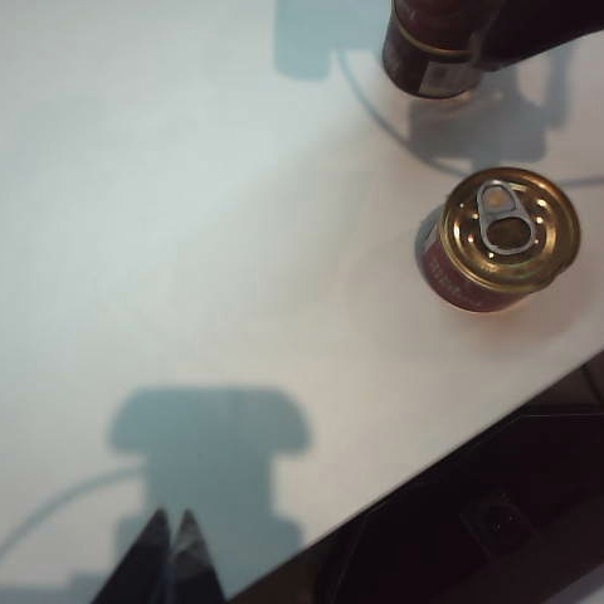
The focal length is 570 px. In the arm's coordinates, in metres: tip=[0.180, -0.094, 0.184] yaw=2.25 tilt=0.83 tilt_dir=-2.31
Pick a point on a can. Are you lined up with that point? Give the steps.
Can: pixel (496, 244)
Spot straight below the gripper: (265, 504)
Error right in the picture ~ 0.094 m
Error up in the picture ~ 0.101 m
Picture right, in the arm's axes = (cos(yaw), sin(yaw)) = (cos(2.25), sin(2.25)) = (-0.628, 0.778)
Picture up, in the arm's axes = (-sin(yaw), cos(yaw)) = (-0.778, -0.628)
Move = error right * picture right + error up * picture up = 0.094 * (-0.628, 0.778) + 0.101 * (-0.778, -0.628) = (-0.138, 0.010) m
New position = tip + move = (0.180, -0.094) + (-0.138, 0.010) = (0.042, -0.084) m
Length of the move = sqrt((-0.138)**2 + 0.010**2) = 0.138 m
Lined up (within 0.02 m)? 0.138 >= 0.02, so no
